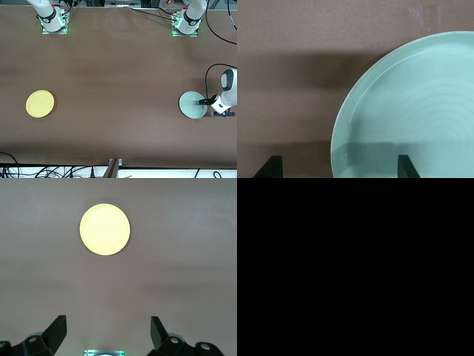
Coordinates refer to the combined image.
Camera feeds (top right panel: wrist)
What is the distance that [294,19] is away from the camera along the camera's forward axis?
0.152 meters

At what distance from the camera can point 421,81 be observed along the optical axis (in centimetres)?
16.3

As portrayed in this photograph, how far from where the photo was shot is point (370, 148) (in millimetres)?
175

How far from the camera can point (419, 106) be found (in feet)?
0.549

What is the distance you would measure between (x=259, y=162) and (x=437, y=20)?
0.621ft

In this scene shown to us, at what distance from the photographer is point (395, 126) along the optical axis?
0.171 meters

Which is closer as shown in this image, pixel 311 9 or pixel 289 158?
pixel 311 9

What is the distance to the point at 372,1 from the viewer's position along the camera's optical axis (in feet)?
0.495

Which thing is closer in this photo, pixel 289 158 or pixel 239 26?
pixel 239 26

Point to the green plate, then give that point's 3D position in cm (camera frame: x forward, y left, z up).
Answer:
[435, 117], at (17.0, -6.6, -2.3)

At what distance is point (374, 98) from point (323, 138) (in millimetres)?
56

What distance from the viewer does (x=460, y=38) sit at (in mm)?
150

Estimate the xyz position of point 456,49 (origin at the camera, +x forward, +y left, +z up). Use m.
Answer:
(0.155, -0.077, 0.030)

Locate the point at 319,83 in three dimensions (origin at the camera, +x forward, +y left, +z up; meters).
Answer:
(0.165, 0.029, 0.004)

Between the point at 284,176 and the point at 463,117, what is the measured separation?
0.533 ft

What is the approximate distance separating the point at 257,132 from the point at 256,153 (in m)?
0.020

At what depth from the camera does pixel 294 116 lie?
0.170 meters
